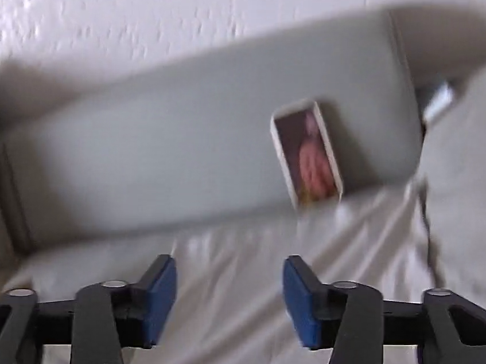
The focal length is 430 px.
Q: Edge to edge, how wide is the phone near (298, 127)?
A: ~8 centimeters
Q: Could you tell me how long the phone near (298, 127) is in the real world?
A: ~15 centimeters
